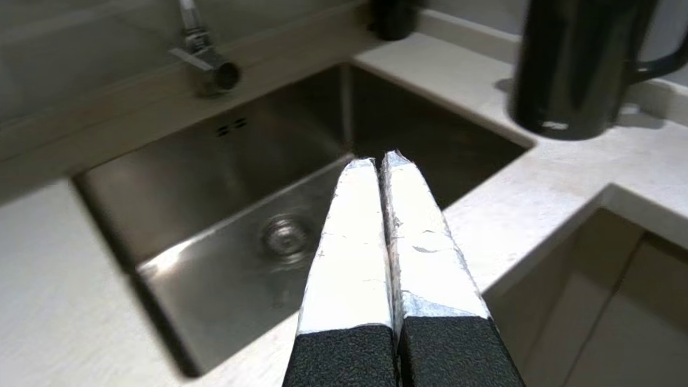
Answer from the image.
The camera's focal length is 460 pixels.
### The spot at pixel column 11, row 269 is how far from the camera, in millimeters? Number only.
472

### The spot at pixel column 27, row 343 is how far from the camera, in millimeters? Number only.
403

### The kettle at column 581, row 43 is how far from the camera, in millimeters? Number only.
527

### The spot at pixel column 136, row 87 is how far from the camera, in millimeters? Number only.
681

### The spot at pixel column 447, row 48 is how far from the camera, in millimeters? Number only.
819

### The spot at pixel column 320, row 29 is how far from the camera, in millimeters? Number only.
829

